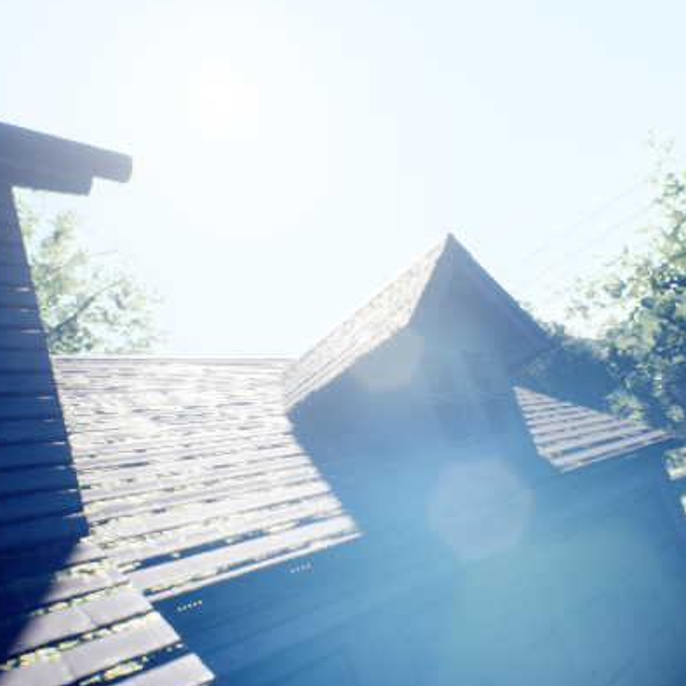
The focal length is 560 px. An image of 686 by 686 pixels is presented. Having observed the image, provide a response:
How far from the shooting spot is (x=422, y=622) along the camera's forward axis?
4937 millimetres

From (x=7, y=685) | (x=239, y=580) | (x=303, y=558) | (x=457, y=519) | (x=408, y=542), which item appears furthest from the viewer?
(x=457, y=519)

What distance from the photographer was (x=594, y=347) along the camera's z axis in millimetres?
63199

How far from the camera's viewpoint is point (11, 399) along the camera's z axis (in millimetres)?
3969

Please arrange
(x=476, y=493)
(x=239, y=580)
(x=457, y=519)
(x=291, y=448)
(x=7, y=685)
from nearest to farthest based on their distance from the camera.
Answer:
(x=7, y=685), (x=239, y=580), (x=457, y=519), (x=476, y=493), (x=291, y=448)

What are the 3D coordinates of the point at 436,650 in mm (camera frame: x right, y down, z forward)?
(878, 2913, 4865)

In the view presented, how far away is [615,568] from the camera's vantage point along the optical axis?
7.29m

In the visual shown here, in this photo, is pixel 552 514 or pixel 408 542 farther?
pixel 552 514

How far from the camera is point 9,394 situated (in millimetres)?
3980

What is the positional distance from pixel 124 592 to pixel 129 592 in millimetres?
27

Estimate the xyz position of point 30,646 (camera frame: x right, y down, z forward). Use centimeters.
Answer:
(-146, 145, 271)

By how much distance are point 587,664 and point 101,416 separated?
655 centimetres

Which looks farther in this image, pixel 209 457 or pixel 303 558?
pixel 209 457

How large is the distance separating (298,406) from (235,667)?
3.95 meters

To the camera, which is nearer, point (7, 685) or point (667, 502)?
point (7, 685)

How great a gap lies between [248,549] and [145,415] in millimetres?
3513

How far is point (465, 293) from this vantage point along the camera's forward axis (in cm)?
820

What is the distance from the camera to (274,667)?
3996 millimetres

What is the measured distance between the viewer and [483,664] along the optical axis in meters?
5.09

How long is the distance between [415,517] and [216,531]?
1808mm

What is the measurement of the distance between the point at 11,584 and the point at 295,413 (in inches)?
179

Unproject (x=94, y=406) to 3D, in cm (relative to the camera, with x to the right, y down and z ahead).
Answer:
(-300, 85, 737)

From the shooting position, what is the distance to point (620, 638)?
6.60m
